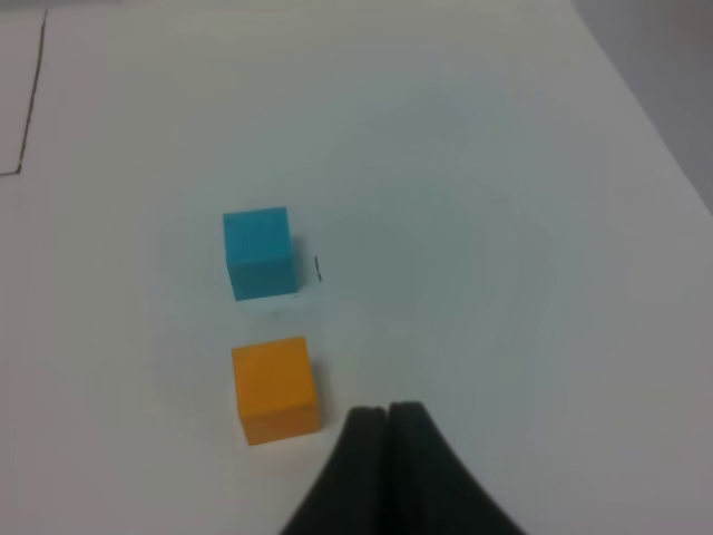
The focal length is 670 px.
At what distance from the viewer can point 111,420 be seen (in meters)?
0.38

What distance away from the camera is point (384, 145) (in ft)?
1.70

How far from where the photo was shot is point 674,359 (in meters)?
0.41

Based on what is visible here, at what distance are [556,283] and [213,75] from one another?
331 mm

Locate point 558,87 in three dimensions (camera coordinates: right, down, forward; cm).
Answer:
(16.9, -15.2, 55.9)

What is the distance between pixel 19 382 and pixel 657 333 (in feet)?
1.26

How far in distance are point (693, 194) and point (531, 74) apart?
16.7 cm

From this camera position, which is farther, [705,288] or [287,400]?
[705,288]

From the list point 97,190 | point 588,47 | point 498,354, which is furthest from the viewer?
point 588,47

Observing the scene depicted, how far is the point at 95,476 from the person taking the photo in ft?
1.19

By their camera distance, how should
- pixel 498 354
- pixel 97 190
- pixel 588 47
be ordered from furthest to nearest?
pixel 588 47
pixel 97 190
pixel 498 354

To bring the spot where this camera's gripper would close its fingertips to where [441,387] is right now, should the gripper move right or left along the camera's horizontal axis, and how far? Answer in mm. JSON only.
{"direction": "right", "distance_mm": 47}

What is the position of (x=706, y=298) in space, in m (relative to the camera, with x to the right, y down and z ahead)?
(0.224, 0.017, 0.431)

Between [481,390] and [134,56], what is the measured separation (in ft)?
1.36

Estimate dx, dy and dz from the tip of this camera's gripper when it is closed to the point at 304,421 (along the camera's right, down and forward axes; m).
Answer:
(-0.031, 0.050, 0.242)

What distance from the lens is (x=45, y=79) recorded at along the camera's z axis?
566 millimetres

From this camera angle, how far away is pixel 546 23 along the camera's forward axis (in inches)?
24.09

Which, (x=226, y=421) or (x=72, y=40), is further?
(x=72, y=40)

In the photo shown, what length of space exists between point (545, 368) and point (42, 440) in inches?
11.38

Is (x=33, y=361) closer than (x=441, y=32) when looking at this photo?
Yes

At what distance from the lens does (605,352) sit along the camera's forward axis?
1.338 feet

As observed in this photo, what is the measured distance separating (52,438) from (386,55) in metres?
0.40

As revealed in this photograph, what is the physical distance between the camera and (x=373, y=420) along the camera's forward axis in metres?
0.11

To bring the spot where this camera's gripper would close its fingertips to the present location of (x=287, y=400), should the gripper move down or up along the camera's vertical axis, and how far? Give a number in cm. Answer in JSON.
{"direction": "down", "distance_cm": 3.6}

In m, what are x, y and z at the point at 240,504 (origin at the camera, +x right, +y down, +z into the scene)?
(-0.060, 0.121, 0.353)

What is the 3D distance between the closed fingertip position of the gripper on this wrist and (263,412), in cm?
23.3

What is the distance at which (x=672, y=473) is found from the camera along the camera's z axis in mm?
363
